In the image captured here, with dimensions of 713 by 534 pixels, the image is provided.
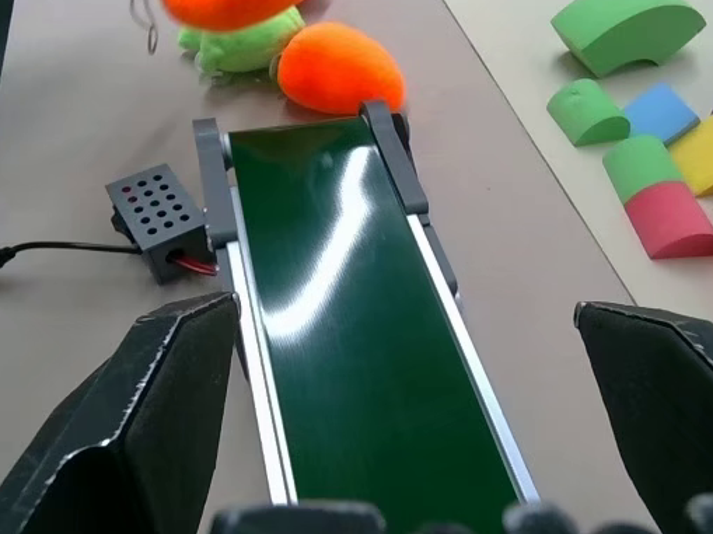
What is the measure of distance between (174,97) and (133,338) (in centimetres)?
40.6

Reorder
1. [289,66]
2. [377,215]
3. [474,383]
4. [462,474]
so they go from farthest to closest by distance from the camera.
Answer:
[289,66] → [377,215] → [474,383] → [462,474]

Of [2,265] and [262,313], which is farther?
[2,265]

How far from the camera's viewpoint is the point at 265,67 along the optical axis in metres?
0.44

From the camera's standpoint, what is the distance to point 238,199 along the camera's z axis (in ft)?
0.95

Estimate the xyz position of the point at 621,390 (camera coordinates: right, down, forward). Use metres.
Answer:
(0.042, 0.020, 0.086)

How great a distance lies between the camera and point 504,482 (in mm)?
202

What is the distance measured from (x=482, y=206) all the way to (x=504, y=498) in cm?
22.4

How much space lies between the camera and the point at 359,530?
1.93 inches

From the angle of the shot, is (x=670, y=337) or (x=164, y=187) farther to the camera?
(x=164, y=187)

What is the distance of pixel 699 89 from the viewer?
0.48m

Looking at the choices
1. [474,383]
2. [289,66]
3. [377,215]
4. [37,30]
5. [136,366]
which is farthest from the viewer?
[37,30]

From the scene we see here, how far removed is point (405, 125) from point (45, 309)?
23.9 cm

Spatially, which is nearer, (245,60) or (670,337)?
(670,337)

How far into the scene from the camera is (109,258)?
339 mm

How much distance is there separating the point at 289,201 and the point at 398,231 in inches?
2.33

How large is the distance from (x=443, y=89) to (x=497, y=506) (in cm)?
35.7

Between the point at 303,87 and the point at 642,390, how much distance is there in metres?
0.37

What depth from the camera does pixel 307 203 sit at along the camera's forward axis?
29.1 centimetres

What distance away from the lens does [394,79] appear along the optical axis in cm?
42.7

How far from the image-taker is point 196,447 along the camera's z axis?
0.08 m

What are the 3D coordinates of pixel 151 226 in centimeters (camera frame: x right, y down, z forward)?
(-11.6, -2.3, 31.7)

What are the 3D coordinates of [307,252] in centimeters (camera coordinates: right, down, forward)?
(-2.4, -0.7, 27.0)
